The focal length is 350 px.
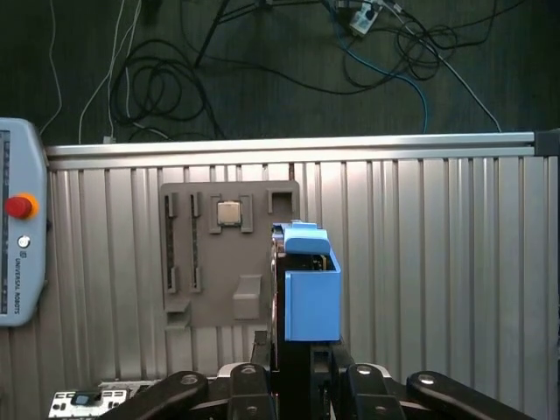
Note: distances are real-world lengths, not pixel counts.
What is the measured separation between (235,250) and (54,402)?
28.4 centimetres

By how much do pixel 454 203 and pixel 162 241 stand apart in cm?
44.8

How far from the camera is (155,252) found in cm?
52.6

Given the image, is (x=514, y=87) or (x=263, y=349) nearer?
(x=263, y=349)

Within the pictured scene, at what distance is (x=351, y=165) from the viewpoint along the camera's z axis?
0.53 m

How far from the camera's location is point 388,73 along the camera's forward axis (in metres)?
1.36

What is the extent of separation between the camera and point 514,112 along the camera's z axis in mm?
1385

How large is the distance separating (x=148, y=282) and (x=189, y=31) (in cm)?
116.0

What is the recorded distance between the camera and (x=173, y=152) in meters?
0.52

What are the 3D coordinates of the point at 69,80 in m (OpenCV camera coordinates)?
(-0.828, -0.530, 1.347)

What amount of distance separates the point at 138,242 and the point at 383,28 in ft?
4.26

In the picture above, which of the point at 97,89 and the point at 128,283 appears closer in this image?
the point at 128,283

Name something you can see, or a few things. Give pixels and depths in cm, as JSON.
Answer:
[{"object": "ribbed metal table", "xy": [421, 262], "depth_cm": 53.7}, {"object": "grey tray", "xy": [233, 262], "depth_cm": 52.2}, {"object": "disk", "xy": [311, 298], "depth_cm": 12.2}]

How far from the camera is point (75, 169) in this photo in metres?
0.52

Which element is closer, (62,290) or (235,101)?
(62,290)

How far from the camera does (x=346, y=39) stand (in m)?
1.35

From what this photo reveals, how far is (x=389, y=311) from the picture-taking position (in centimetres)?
53.8

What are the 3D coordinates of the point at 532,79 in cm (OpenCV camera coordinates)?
(101.9, -54.7, 138.1)
